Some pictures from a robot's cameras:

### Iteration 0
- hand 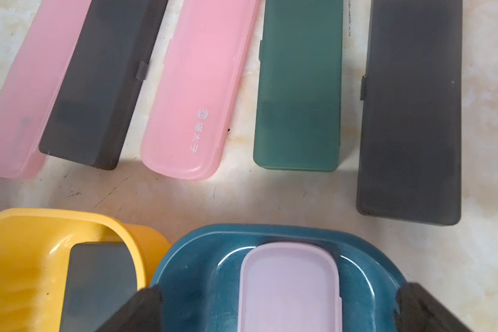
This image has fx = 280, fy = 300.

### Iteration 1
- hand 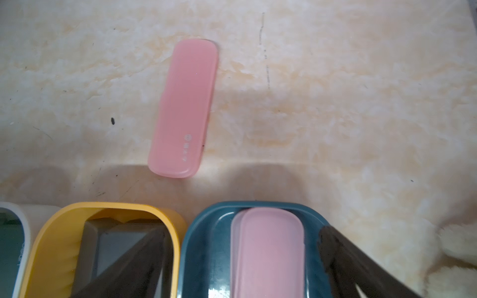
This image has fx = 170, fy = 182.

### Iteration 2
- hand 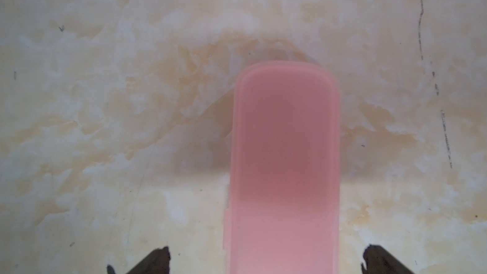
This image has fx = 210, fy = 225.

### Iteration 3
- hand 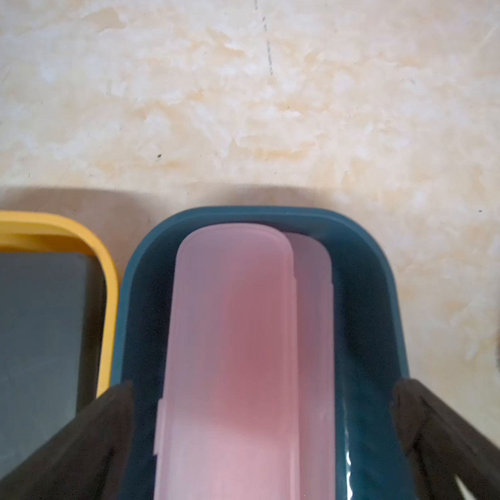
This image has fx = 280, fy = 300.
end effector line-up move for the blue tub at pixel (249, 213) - left 13 millimetres, up 23 millimetres
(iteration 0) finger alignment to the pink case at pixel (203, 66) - left 75 millimetres, up 33 millimetres
